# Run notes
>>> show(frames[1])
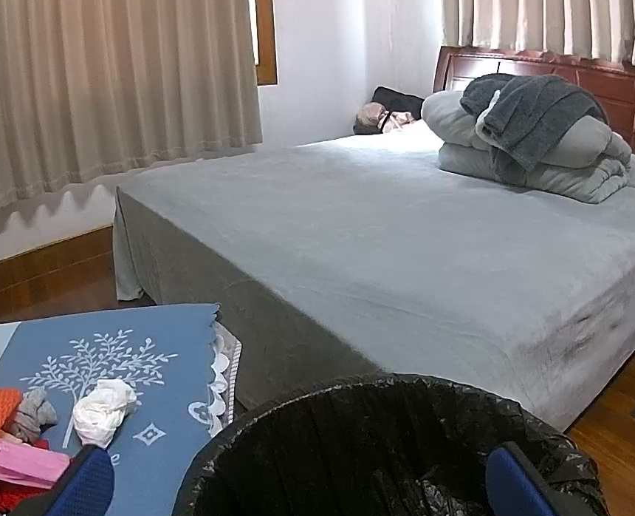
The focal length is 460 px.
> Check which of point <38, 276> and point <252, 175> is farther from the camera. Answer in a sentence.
I think point <38, 276>.
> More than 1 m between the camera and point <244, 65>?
Yep.
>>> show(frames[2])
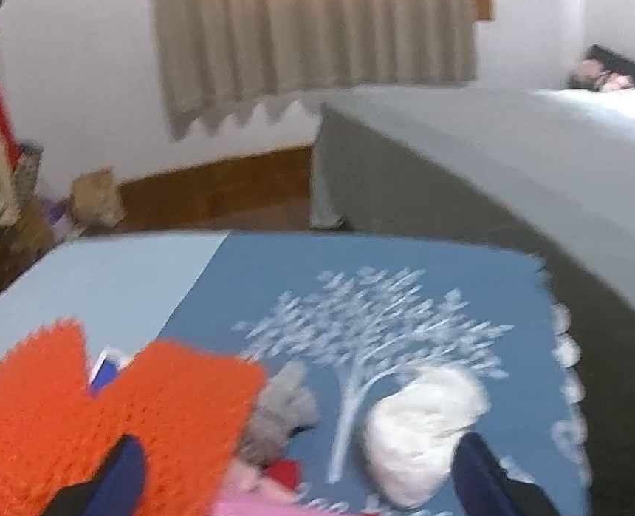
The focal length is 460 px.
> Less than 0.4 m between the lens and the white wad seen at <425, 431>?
Yep.
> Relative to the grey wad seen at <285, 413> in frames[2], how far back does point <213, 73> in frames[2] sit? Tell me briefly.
Roughly 1.63 m farther from the camera.
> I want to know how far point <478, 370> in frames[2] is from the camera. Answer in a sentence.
It's 0.29 m away.
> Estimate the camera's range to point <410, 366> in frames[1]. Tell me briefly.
0.59 m from the camera.
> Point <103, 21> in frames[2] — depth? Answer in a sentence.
That's 1.68 m.
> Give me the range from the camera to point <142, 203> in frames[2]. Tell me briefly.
Estimated at 2.10 m.
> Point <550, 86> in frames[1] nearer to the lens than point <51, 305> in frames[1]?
Yep.
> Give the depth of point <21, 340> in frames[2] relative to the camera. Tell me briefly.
Maybe 0.37 m.
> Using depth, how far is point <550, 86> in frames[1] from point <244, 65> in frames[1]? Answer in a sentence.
The distance is about 1.66 m.
